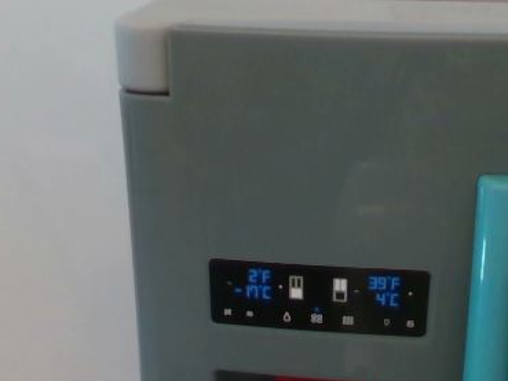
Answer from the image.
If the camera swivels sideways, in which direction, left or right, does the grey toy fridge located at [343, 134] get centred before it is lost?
Right.
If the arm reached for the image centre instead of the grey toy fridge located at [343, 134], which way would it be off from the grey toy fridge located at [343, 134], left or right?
Left.
